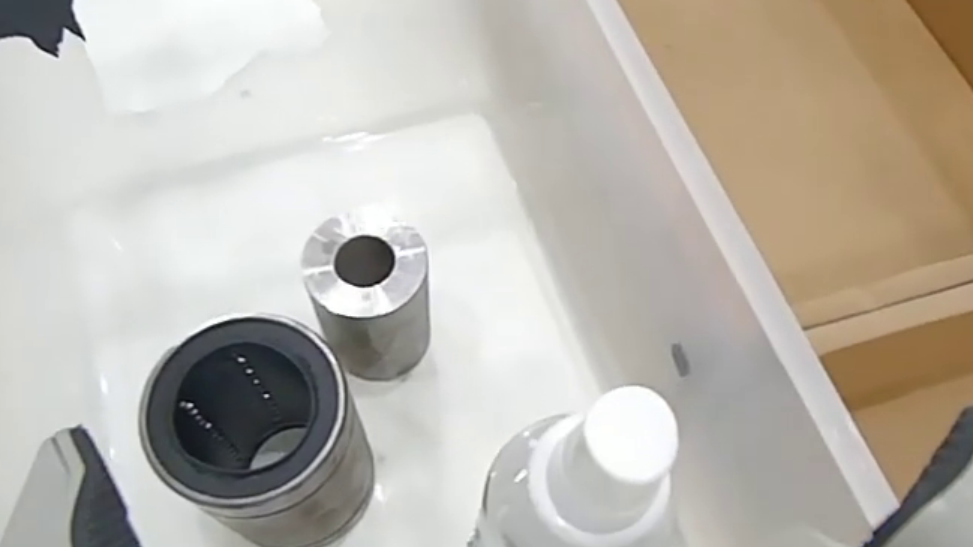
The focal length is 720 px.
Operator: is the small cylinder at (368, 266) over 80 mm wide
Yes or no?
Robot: no
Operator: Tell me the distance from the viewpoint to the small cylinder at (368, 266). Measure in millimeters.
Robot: around 222 mm
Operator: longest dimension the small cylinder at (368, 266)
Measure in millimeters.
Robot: around 56 mm
